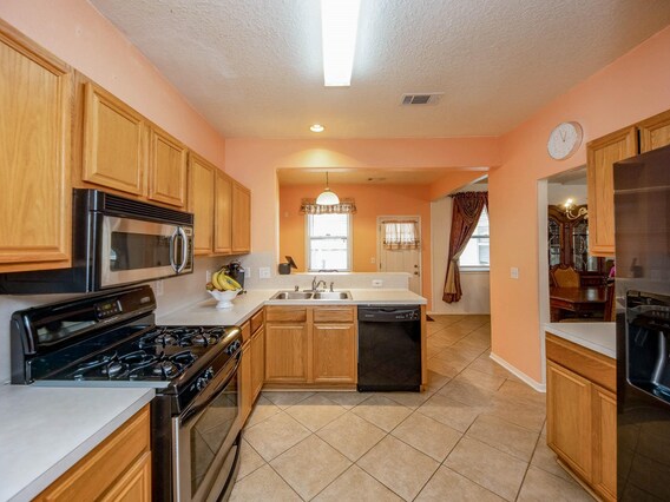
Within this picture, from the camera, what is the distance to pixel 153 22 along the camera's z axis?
1532 millimetres

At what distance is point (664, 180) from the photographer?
1.19 meters

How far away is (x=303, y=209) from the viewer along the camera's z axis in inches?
216

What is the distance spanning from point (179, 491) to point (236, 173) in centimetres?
287

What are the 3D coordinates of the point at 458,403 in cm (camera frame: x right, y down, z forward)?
(106, 134, 251)

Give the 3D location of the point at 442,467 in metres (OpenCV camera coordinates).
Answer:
(0.67, 1.36, 1.79)

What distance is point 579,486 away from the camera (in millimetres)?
1687

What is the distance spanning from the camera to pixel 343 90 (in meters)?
2.27

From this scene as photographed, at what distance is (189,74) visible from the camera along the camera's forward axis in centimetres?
200

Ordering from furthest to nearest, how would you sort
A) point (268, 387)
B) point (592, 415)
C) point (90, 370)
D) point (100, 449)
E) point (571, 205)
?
1. point (571, 205)
2. point (268, 387)
3. point (592, 415)
4. point (90, 370)
5. point (100, 449)

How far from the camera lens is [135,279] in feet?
4.00

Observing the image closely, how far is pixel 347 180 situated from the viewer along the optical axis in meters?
5.35

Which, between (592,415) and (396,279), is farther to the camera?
(396,279)

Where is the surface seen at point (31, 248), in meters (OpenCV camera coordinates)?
(-0.97, -0.01, 0.83)

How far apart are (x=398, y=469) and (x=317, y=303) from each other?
1.34 meters

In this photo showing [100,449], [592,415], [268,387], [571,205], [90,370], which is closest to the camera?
[100,449]

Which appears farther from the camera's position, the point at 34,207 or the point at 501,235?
the point at 501,235

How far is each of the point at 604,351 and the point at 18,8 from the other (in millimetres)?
3032

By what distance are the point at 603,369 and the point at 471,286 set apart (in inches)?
177

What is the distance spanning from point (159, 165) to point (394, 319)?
219 centimetres

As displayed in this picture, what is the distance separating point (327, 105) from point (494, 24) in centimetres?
129

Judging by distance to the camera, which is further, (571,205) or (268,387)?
(571,205)

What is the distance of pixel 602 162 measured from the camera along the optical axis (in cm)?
176
